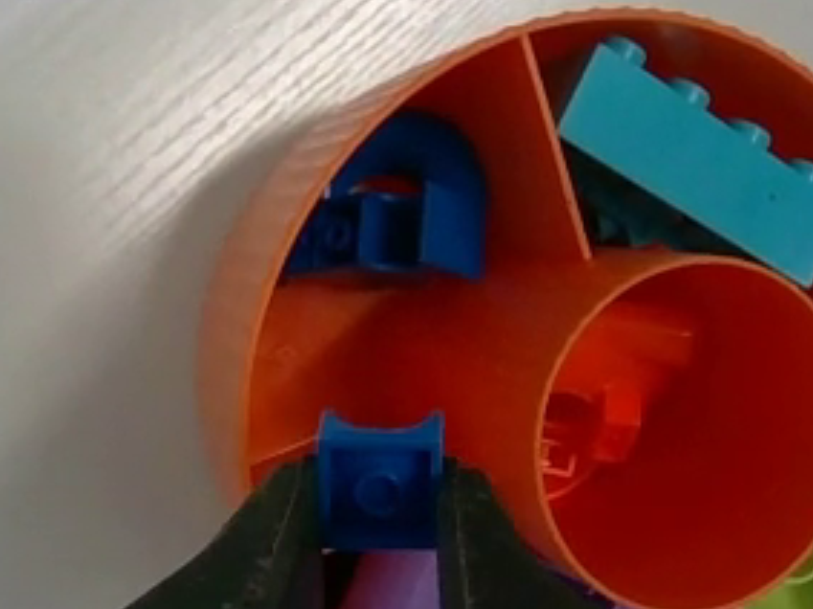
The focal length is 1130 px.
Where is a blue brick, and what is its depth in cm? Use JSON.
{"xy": [647, 130], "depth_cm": 21.0}
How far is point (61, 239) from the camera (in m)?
0.263
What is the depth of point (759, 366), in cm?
21.6
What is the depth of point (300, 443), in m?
0.228
